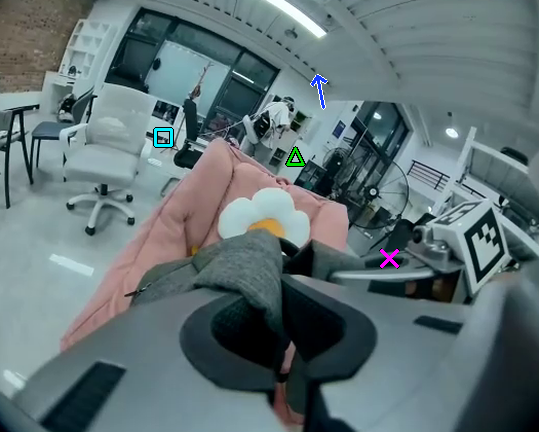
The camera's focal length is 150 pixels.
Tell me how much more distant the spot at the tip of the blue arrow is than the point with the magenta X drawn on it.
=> Around 2.48m
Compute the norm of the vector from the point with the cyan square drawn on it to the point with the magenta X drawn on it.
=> Around 3.85m
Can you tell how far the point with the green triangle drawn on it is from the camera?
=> Around 3.28m
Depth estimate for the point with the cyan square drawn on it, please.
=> Around 2.66m
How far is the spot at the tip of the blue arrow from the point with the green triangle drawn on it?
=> Around 2.03m
